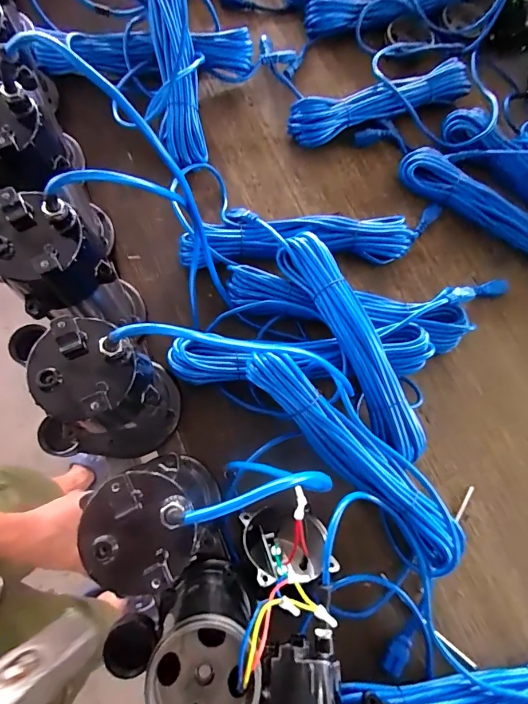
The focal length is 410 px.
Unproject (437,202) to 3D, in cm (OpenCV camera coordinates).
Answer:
(29.0, -24.9, 68.9)

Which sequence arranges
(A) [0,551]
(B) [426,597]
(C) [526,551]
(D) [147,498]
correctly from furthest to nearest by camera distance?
(C) [526,551] > (B) [426,597] > (A) [0,551] > (D) [147,498]

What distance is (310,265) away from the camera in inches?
22.88

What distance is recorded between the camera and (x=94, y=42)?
0.670 meters

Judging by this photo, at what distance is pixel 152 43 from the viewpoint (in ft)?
2.258

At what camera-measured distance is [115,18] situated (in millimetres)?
688

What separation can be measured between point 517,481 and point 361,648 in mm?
308

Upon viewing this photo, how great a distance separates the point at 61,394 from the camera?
32.8cm

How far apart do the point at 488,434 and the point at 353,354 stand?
236 millimetres

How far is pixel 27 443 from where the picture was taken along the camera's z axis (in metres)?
1.230

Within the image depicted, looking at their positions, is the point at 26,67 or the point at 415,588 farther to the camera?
the point at 415,588

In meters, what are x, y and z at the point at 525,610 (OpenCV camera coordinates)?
(0.353, 0.348, 0.555)

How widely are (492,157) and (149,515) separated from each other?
76.5 cm

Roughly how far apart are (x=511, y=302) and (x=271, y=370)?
44.5 centimetres

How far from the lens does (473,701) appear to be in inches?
18.75

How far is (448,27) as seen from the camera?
810 millimetres

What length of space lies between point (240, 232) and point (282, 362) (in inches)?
8.72

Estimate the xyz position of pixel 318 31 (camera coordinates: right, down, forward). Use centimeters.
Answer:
(10.3, -60.3, 77.4)

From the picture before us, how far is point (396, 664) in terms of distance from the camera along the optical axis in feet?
1.623

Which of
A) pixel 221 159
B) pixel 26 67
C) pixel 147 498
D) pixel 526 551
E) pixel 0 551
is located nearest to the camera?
pixel 147 498

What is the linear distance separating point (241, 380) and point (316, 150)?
0.420 m

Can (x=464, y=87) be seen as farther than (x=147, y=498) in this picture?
Yes

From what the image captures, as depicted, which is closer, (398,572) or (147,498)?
(147,498)
